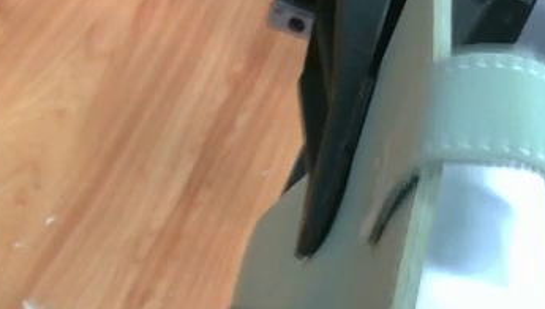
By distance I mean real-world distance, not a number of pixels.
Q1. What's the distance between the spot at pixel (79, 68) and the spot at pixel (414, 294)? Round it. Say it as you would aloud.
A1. Eighteen inches

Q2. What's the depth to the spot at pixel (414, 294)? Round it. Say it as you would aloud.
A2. Five inches

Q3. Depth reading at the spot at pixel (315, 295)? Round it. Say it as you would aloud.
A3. Six inches

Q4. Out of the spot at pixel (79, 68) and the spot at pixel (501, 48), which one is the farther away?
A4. The spot at pixel (79, 68)

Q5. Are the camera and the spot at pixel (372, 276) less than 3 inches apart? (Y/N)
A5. N

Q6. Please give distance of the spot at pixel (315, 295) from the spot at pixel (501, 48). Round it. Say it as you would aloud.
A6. Four inches

